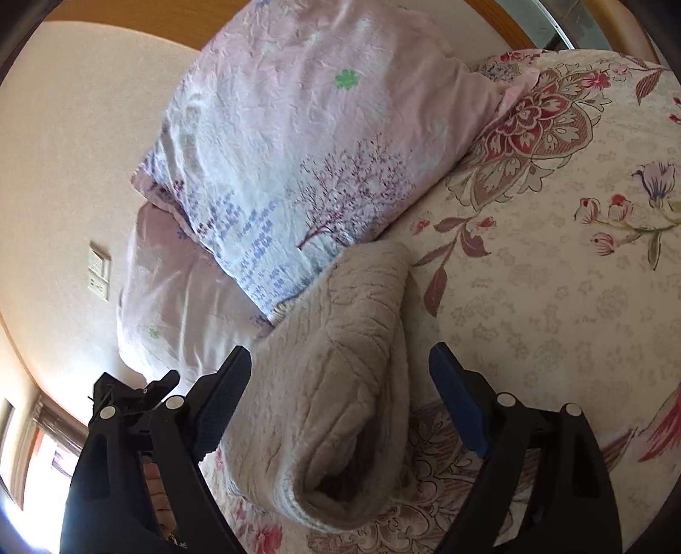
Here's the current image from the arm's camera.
- Looking at this photo, what's the depth of pixel (521, 172)? (Unit: cm) A rough figure will do. Spell it out.
- Fifteen centimetres.
- Can you measure pixel (378, 143) to pixel (521, 172)? (Unit: cm) A rough figure will do. Spell it out.
- Twelve centimetres.
- What is the distance between the camera and pixel (152, 154)? (Unit: cm) A rough figure will do. Spell it out.
- Thirty-four centimetres.
- Which is nearest the camera out of pixel (473, 256) and pixel (384, 162)?
- Pixel (473, 256).
- Tell me how far into the scene pixel (459, 113) sits, measured from the camera. (Unit: cm) A rough figure will do. Spell it out.
- Nineteen centimetres.
- How far is pixel (152, 154) to pixel (459, 113)? (Unit: cm) A rough figure will do. Spell it out.
- Forty-seven centimetres.
